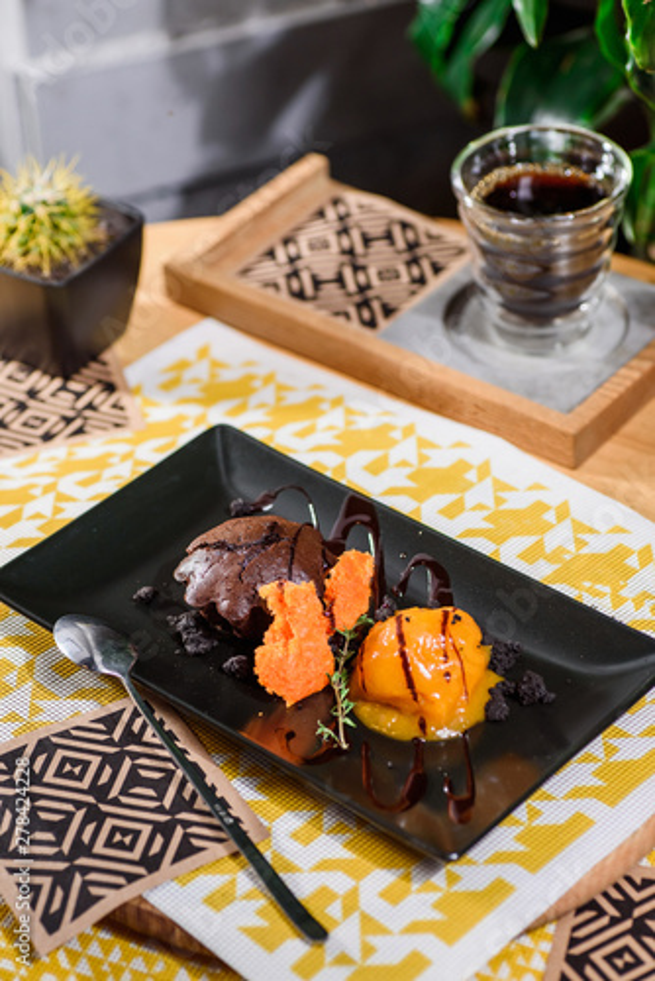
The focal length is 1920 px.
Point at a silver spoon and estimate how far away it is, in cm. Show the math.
Location: (120, 662)
Opposite edges: (69, 615), (320, 940)
Size in the image = sqrt((320 - 69)**2 + (940 - 615)**2) = 411 px
True size ~ 15.3 cm
Distance = focal length * true size / size in the image = 1920 * 15.3 / 411 = 71.5 cm
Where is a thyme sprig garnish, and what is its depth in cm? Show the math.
Location: (342, 685)
Opposite edges: (334, 742), (363, 615)
Size in the image = sqrt((363 - 334)**2 + (742 - 615)**2) = 130 px
True size ~ 4.7 cm
Distance = focal length * true size / size in the image = 1920 * 4.7 / 130 = 69.4 cm
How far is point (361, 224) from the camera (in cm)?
97.3
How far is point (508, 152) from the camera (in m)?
0.900
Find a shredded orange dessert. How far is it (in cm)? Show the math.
Location: (310, 626)
Opposite edges: (269, 691), (359, 552)
Size in the image = sqrt((359 - 269)**2 + (691 - 552)**2) = 166 px
True size ~ 6.0 cm
Distance = focal length * true size / size in the image = 1920 * 6.0 / 166 = 69.4 cm
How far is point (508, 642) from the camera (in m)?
0.708
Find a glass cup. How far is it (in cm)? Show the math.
Location: (540, 228)
Opposite edges: (536, 352), (544, 126)
Size in the image = sqrt((544 - 536)**2 + (352 - 126)**2) = 226 px
True size ~ 10.1 cm
Distance = focal length * true size / size in the image = 1920 * 10.1 / 226 = 85.8 cm
